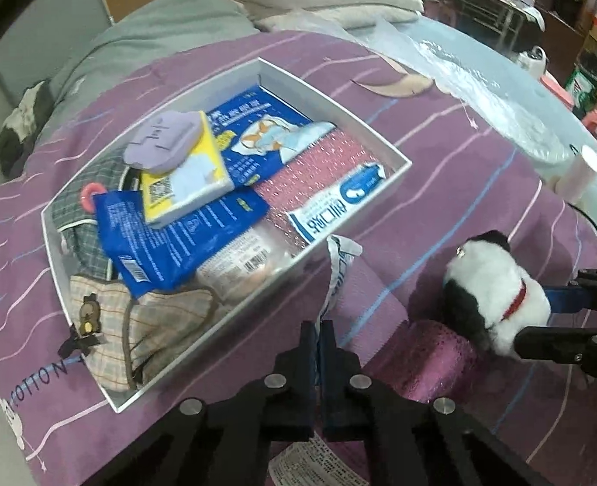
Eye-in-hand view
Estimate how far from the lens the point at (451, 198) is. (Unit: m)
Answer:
about 0.187 m
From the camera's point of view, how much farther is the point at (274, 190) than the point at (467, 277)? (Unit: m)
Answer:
about 0.072 m
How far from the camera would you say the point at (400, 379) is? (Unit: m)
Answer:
about 0.110 m
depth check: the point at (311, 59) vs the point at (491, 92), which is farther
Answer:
the point at (491, 92)
